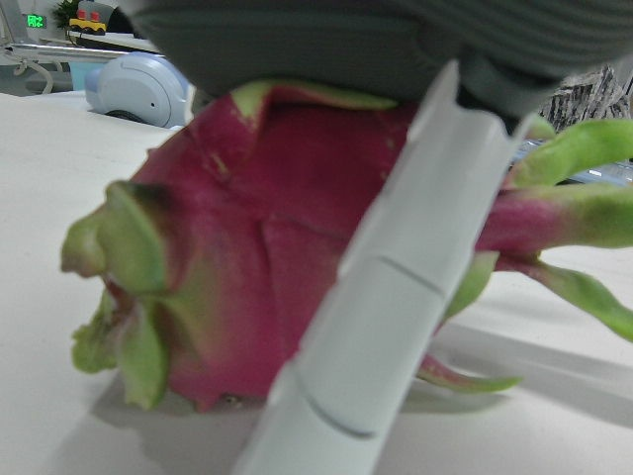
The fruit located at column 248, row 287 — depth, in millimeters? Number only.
106
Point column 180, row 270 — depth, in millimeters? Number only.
102
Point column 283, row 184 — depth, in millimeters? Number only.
100
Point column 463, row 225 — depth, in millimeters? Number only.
69
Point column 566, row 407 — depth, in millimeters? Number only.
175
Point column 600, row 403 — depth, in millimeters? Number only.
181
